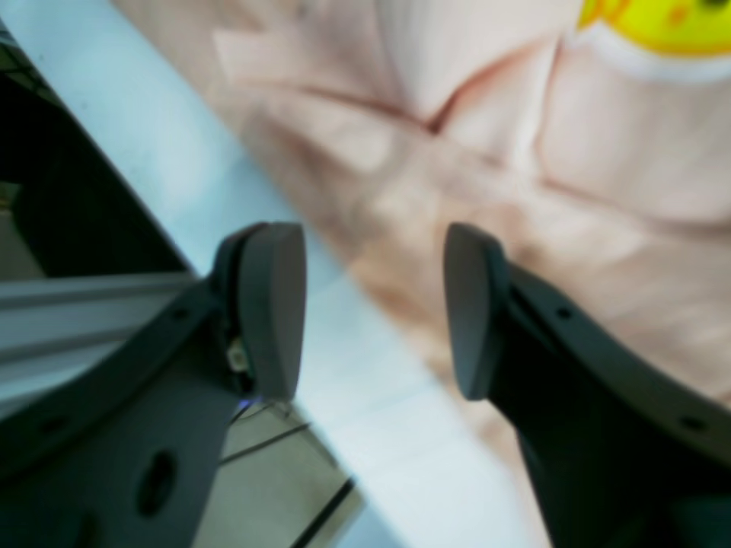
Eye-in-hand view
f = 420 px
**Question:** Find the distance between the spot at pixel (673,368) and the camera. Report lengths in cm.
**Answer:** 14.9 cm

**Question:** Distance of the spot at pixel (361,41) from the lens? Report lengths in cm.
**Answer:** 18.6 cm

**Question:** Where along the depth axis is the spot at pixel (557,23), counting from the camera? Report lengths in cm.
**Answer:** 15.2 cm

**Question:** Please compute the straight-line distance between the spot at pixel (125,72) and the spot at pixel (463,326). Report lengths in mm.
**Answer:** 272 mm

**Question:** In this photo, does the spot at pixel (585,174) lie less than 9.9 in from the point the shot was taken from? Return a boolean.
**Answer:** true

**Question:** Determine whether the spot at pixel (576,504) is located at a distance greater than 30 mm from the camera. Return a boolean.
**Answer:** true

